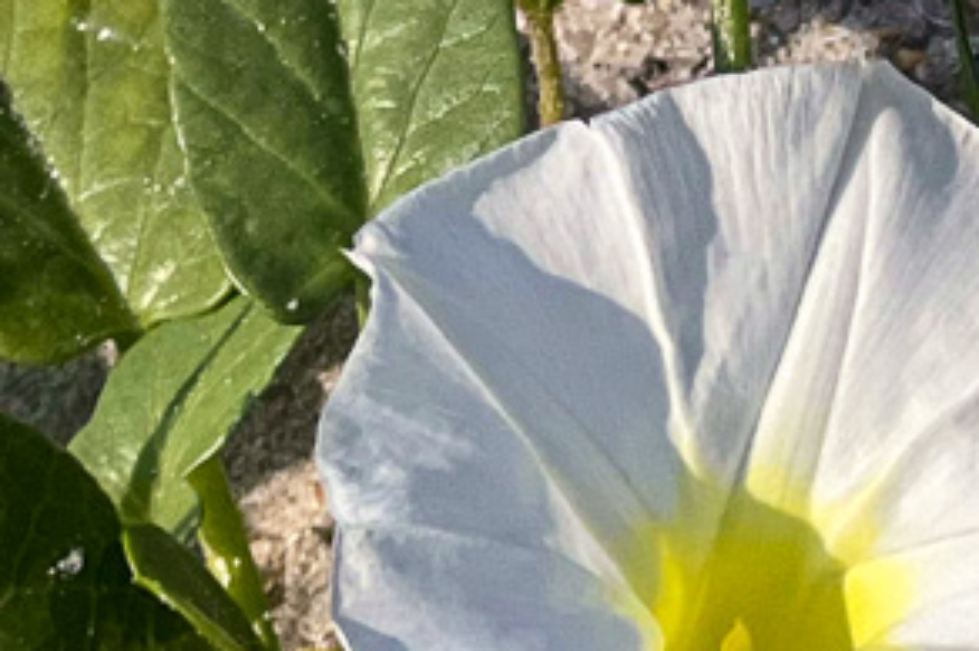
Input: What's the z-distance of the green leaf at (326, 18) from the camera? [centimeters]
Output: ~21.3 cm
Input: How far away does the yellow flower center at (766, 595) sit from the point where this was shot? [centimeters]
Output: ~20.3 cm
